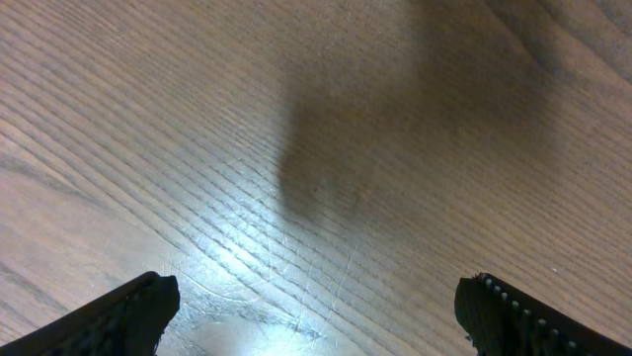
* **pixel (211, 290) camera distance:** 18 cm
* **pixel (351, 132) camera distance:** 17 cm
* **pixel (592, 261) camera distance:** 17 cm
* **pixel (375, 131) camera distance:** 17 cm
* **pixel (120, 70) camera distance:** 17 cm
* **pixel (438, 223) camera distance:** 17 cm
